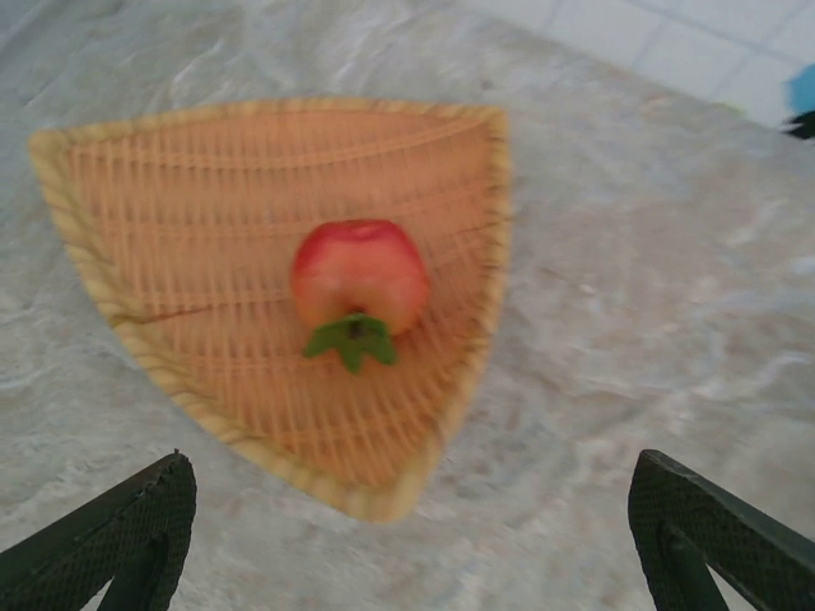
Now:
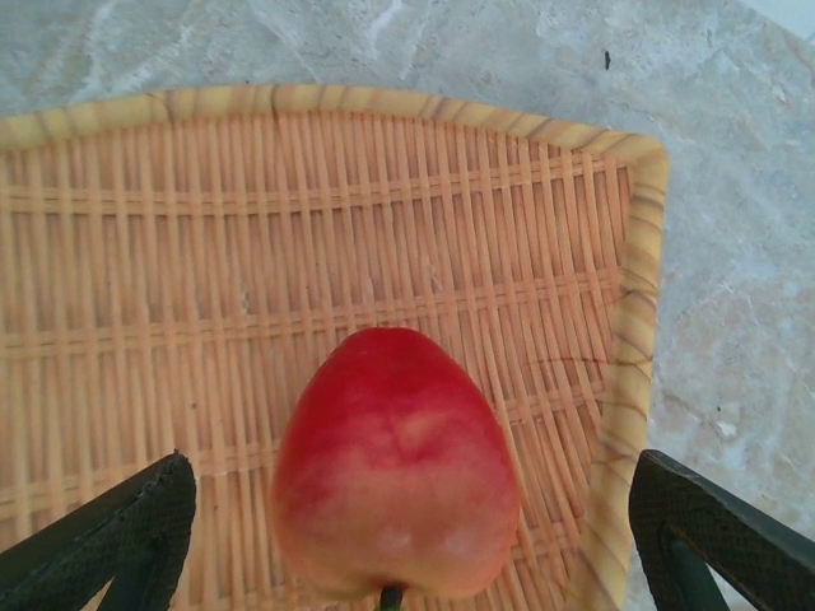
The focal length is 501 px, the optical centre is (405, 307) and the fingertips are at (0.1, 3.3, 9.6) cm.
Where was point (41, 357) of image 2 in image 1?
[159, 236]
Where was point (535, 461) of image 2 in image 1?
[445, 285]
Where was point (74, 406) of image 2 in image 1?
[177, 263]
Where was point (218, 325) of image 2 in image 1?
[254, 228]
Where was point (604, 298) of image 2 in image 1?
[479, 195]
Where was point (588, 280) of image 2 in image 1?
[470, 189]
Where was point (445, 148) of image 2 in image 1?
[380, 126]
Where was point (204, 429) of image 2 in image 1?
[249, 280]
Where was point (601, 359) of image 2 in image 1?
[479, 227]
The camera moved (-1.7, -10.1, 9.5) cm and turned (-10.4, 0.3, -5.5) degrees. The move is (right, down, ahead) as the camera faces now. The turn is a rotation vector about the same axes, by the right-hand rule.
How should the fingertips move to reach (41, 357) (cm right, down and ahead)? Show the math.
Same point in image 1: (159, 236)
Lens distortion: small
With the camera's turn undone = (159, 236) rotated by (10.4, -0.3, 5.5) degrees = (157, 114)
Parallax in y = 114 - 357 = -243 px
Pixels from centre = 114 - 307 = -193 px
Depth = (focal length * move down - pixels from centre * move ahead) / parallax = (501 * (-10.1) - (-193) * 9.5) / (-243) = (-5060.1 - (-1833.5)) / (-243) = -3226.6 / (-243) = 13.3 cm
Right of the camera = (x - centre x) * depth / focal length = (41 - 405) * 13.3 / 501 = -9.7 cm
Down from the camera = (y - centre y) * depth / focal length = (357 - 307) * 13.3 / 501 = 1.3 cm
Offset = (right, down, depth) - fingertips = (-9.7, 1.3, 13.3) - (0.1, 3.3, 9.6) = (-9.8, -2.0, 3.7) cm
Between the fingers? no
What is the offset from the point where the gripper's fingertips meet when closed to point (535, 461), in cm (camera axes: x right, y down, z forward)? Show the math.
Same point in image 1: (445, 285)
Lens distortion: small
With the camera's turn undone = (445, 285) rotated by (10.4, -0.3, 5.5) degrees = (450, 196)
Parallax in y = 196 - 461 = -265 px
Pixels from centre = 196 - 307 = -111 px
Depth = (focal length * move down - pixels from centre * move ahead) / parallax = (501 * (-10.1) - (-111) * 9.5) / (-265) = (-5060.1 - (-1054.5)) / (-265) = -4005.6 / (-265) = 15.1 cm
Right of the camera = (x - centre x) * depth / focal length = (535 - 405) * 15.1 / 501 = 3.9 cm
Down from the camera = (y - centre y) * depth / focal length = (461 - 307) * 15.1 / 501 = 4.6 cm
Offset = (right, down, depth) - fingertips = (3.9, 4.6, 15.1) - (0.1, 3.3, 9.6) = (3.8, 1.3, 5.5) cm
Between the fingers? no
